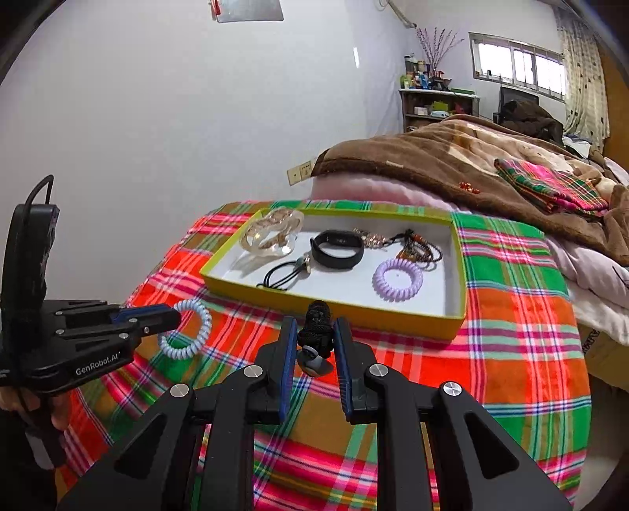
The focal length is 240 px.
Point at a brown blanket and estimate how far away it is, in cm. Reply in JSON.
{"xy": [432, 165], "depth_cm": 48.6}
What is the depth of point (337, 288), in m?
0.252
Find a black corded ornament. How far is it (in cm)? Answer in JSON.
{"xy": [317, 328], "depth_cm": 11.5}
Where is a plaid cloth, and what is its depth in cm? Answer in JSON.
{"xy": [511, 314], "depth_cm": 17.6}
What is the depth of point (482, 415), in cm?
4.7
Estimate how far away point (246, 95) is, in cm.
86.8
